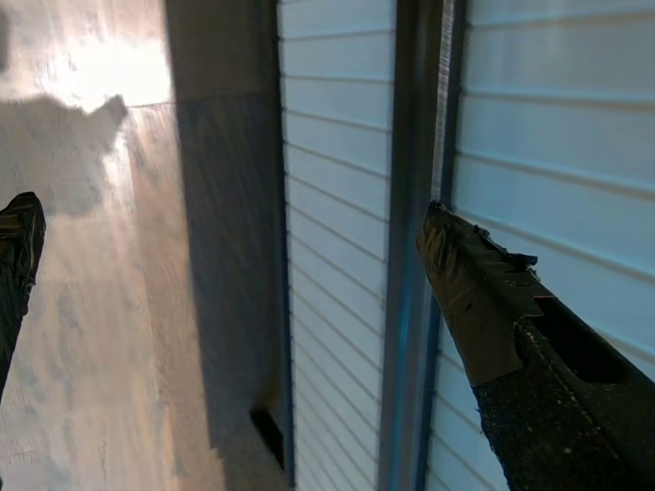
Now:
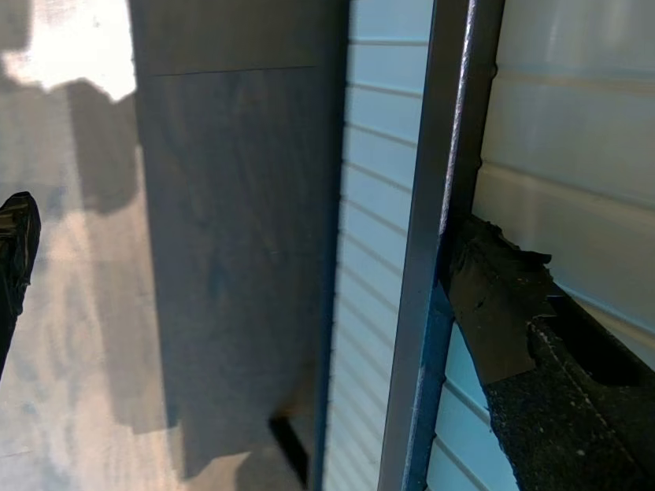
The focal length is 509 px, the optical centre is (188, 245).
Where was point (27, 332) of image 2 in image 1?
[25, 339]
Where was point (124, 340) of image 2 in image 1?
[113, 343]
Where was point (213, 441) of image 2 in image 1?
[200, 434]
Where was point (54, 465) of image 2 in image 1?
[55, 462]
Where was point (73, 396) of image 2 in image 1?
[69, 397]
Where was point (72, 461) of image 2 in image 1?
[71, 458]
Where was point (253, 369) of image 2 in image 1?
[231, 364]
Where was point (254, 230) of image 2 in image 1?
[223, 238]
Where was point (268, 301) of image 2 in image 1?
[240, 301]
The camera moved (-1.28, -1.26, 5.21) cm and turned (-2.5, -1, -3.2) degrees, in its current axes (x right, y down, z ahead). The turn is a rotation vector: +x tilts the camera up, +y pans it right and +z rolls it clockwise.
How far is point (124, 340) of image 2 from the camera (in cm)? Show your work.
Same point in image 1: (113, 343)
Lens distortion: small
Corrected for the turn = (113, 343) rotated by (2.5, 1, 3.2) degrees = (118, 316)
Shift in y = 316 - 340 = -24 px
Pixels from centre = 316 - 245 = 71 px
Depth = (focal length × move down - pixels from centre × move ahead) / shift = (509 × (-1.26) - 71 × 5.21) / (-24) = (-641.34 - 369.91) / (-24) = -1011.25 / (-24) = 42.1 cm
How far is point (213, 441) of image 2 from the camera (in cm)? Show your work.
Same point in image 1: (200, 434)
Lens distortion: small
Corrected for the turn = (200, 434) rotated by (2.5, 1, 3.2) degrees = (199, 410)
Shift in y = 410 - 441 = -31 px
Pixels from centre = 410 - 245 = 165 px
Depth = (focal length × move down - pixels from centre × move ahead) / shift = (509 × (-1.26) - 165 × 5.21) / (-31) = (-641.34 - 859.65) / (-31) = -1500.99 / (-31) = 48.4 cm
